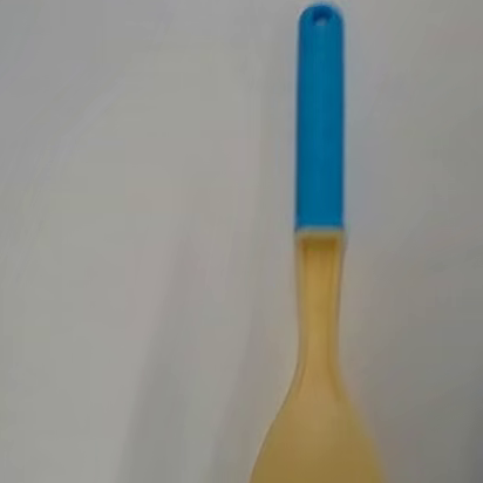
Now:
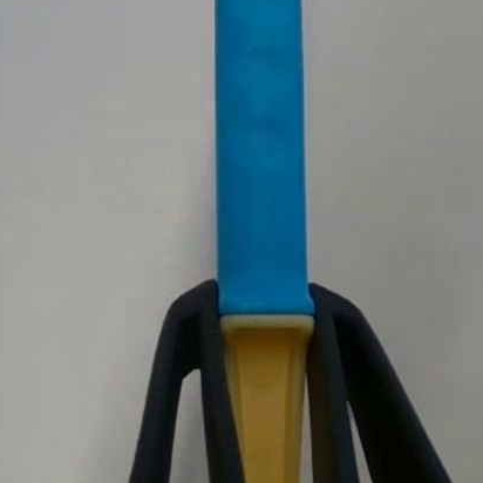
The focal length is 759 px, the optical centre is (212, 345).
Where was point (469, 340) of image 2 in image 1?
[477, 245]
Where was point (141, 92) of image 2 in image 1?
[203, 82]
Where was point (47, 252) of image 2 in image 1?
[142, 211]
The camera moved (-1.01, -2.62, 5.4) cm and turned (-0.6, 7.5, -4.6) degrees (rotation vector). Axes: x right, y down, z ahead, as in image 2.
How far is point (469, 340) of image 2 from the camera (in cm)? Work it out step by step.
Same point in image 1: (477, 245)
Lens distortion: small
Without the rotation = (477, 245) rotated by (0.6, -7.5, 4.6) degrees = (377, 258)
Disparity in x = 377 − 469 = -92 px
Pixels from centre = 377 − 212 = 165 px
Depth = (focal length × move right − pixels from centre × move ahead) ÷ disparity = (759 × (-1.01) − 165 × 5.4) ÷ (-92) = (-766.59 − 891) ÷ (-92) = -1657.59 ÷ (-92) = 18.0 cm
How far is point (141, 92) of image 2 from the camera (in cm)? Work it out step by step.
Same point in image 1: (203, 82)
Lens distortion: small
Without the rotation = (203, 82) rotated by (0.6, -7.5, 4.6) degrees = (125, 67)
Disparity in y = 67 − 92 = -25 px
Pixels from centre = 67 − 345 = -278 px
Depth = (focal length × move down − pixels from centre × move ahead) ÷ disparity = (759 × (-2.62) − (-278) × 5.4) ÷ (-25) = (-1988.58 − (-1501.2)) ÷ (-25) = -487.38 ÷ (-25) = 19.5 cm
